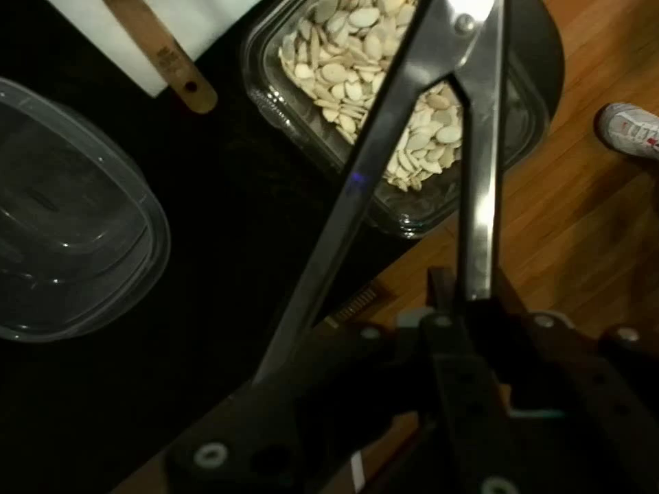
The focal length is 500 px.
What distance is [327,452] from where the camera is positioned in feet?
0.338

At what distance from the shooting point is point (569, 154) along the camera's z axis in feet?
4.074

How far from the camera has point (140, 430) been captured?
53.7cm

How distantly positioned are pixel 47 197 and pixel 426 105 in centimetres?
30.2

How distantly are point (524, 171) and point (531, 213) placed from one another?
0.418 feet

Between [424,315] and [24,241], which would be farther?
[24,241]

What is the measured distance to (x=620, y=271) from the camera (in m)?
1.432

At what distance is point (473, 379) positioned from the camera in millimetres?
95

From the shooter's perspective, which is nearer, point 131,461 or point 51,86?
point 51,86

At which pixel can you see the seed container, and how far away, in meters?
(313, 147), 0.343 meters

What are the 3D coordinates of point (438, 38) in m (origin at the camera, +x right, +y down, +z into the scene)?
(0.028, -0.053, 0.126)

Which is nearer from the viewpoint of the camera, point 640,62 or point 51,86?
point 51,86

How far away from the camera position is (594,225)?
1349 millimetres

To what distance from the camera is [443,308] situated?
0.138m

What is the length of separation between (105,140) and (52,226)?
0.455 feet

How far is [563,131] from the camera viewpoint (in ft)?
3.969

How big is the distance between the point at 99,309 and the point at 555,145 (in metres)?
1.167

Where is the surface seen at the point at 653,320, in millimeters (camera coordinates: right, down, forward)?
(1037, 237, 1534)
